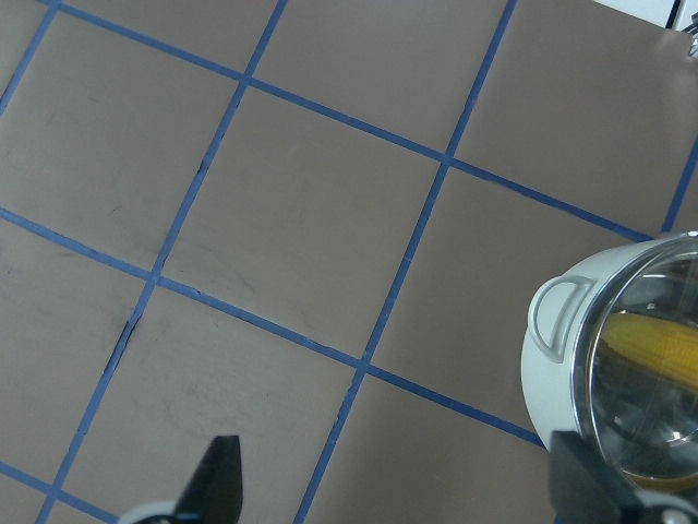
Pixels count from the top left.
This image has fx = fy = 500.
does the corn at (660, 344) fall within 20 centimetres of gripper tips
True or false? False
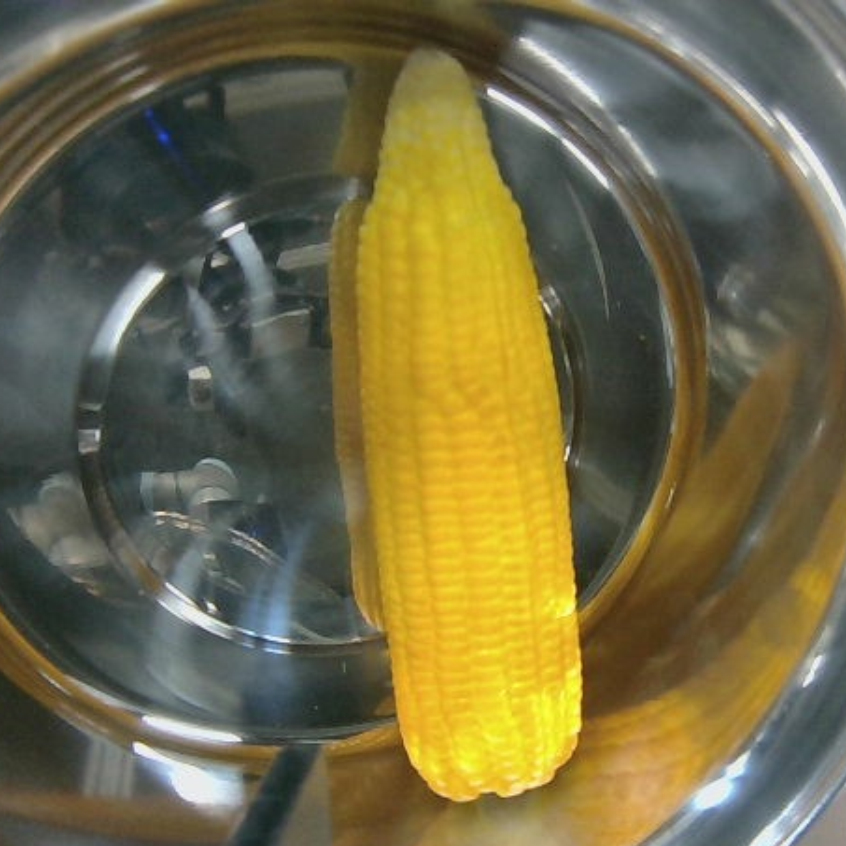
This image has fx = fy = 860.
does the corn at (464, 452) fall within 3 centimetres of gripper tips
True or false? False
